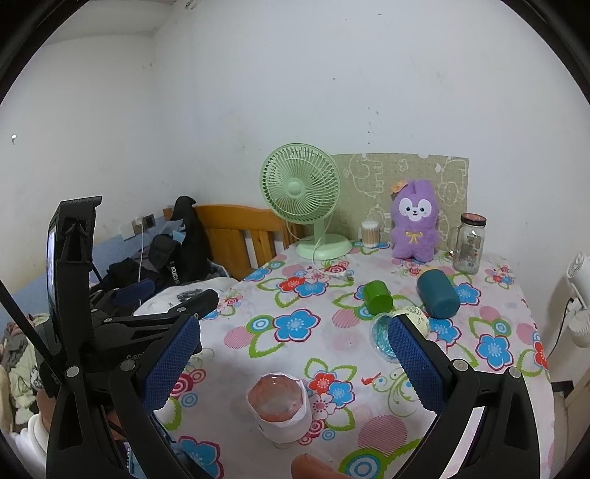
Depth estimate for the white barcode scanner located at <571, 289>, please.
I can't find the white barcode scanner in this picture.

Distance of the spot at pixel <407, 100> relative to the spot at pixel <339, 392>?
~0.714 m.

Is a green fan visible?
Yes.

